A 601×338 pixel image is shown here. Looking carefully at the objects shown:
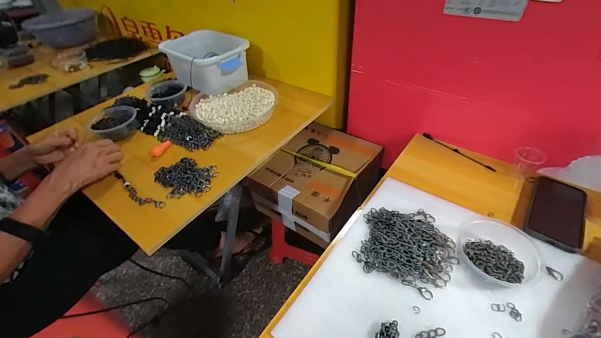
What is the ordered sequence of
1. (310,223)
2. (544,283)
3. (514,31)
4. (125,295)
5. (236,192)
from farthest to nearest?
(125,295), (236,192), (310,223), (514,31), (544,283)

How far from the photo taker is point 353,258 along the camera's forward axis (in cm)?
47.3

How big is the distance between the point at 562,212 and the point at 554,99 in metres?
0.237

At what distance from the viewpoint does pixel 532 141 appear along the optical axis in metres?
0.588

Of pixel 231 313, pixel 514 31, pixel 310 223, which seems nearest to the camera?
pixel 514 31

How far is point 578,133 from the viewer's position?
0.531m

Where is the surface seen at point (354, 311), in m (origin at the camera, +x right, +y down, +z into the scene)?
(0.081, 0.213, 0.416)

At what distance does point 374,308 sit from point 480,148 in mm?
488

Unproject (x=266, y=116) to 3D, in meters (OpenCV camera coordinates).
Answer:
(-0.092, -0.142, 0.747)

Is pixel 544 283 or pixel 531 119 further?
pixel 531 119

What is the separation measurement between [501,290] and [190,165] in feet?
2.029

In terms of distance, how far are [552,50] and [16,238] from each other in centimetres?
98.8

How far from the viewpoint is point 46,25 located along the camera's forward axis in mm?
1683

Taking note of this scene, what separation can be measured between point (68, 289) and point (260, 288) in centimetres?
56.9

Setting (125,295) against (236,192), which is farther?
(125,295)

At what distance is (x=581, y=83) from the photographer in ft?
1.602

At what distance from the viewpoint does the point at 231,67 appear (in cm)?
87.2

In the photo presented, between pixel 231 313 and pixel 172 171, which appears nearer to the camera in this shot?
pixel 172 171

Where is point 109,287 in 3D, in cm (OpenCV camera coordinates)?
(-80.5, 49.7, 117.3)

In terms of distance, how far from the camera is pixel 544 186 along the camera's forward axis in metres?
0.607

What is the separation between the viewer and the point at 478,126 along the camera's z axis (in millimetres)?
656

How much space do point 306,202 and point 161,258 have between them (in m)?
0.855

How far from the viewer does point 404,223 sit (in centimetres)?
49.2
